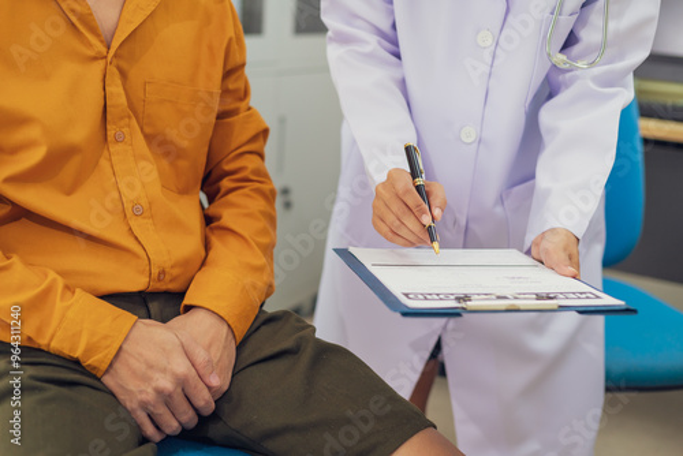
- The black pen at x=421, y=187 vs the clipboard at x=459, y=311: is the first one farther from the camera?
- yes
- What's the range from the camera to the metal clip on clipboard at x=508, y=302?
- ~112.0 centimetres
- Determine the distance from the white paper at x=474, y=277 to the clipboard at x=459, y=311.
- ~13.5 centimetres
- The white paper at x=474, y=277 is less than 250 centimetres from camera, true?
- yes
